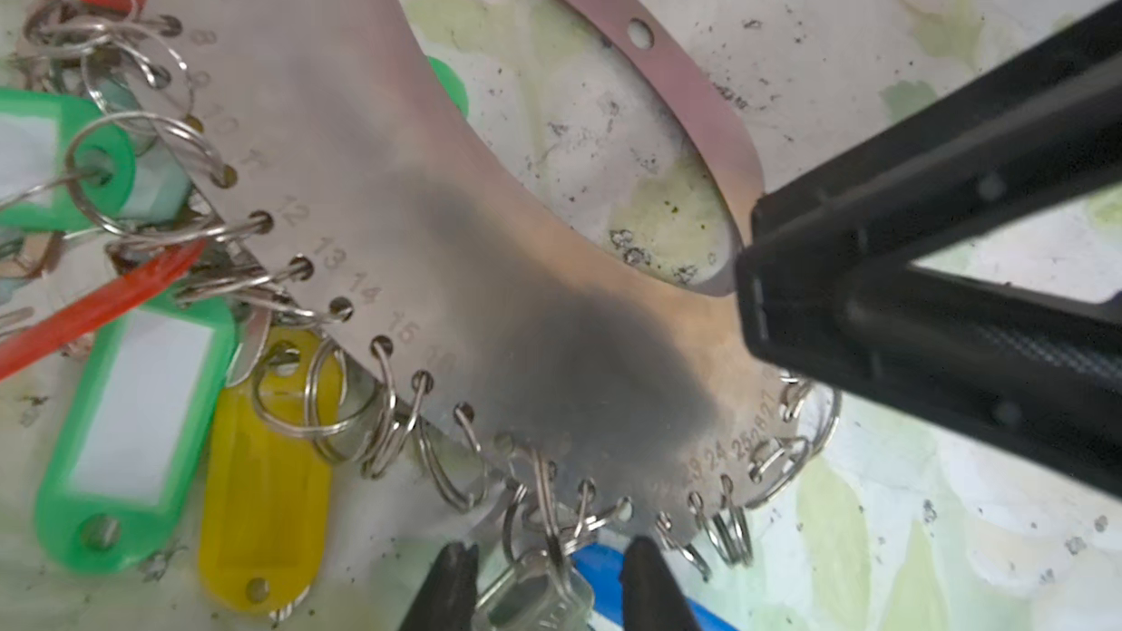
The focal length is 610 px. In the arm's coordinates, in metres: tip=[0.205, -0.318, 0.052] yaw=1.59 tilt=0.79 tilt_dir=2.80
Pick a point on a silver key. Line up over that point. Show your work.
Silver key: at (530, 612)
Where the gripper would land: (493, 543)
Offset right in the picture ~ 0.008 m
Offset up in the picture ~ -0.012 m
Picture right, in the arm's axes = (cos(yaw), sin(yaw)) = (cos(1.59), sin(1.59)) = (-0.019, 1.000)
Picture up, in the arm's axes = (-sin(yaw), cos(yaw)) = (-1.000, -0.019)
Move = offset right * picture right + offset up * picture up = 0.008 * (-0.019, 1.000) + (-0.012) * (-1.000, -0.019) = (0.012, 0.008) m
Target = tip + move = (0.205, -0.318) + (0.012, 0.008) = (0.217, -0.310) m
Distance to move = sqrt(0.012**2 + 0.008**2) = 0.014 m
Lined up to begin with (within 0.02 m)? 0.014 < 0.02, so yes
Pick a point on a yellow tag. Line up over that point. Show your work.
Yellow tag: at (267, 490)
Where the gripper would land: (493, 543)
Offset right in the picture ~ -0.043 m
Offset up in the picture ~ 0.010 m
Picture right, in the arm's axes = (cos(yaw), sin(yaw)) = (cos(1.59), sin(1.59)) = (-0.019, 1.000)
Picture up, in the arm's axes = (-sin(yaw), cos(yaw)) = (-1.000, -0.019)
Move = offset right * picture right + offset up * picture up = -0.043 * (-0.019, 1.000) + 0.010 * (-1.000, -0.019) = (-0.009, -0.043) m
Target = tip + move = (0.205, -0.318) + (-0.009, -0.043) = (0.196, -0.361) m
Distance to move = sqrt((-0.009)**2 + (-0.043)**2) = 0.044 m
Lined up to begin with (within 0.02 m)? 0.044 >= 0.02, so no
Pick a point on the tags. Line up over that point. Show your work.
Tags: at (25, 357)
Where the gripper would land: (493, 543)
Offset right in the picture ~ -0.084 m
Offset up in the picture ~ 0.033 m
Picture right, in the arm's axes = (cos(yaw), sin(yaw)) = (cos(1.59), sin(1.59)) = (-0.019, 1.000)
Picture up, in the arm's axes = (-sin(yaw), cos(yaw)) = (-1.000, -0.019)
Move = offset right * picture right + offset up * picture up = -0.084 * (-0.019, 1.000) + 0.033 * (-1.000, -0.019) = (-0.031, -0.085) m
Target = tip + move = (0.205, -0.318) + (-0.031, -0.085) = (0.174, -0.403) m
Distance to move = sqrt((-0.031)**2 + (-0.085)**2) = 0.090 m
Lined up to begin with (within 0.02 m)? 0.090 >= 0.02, so no
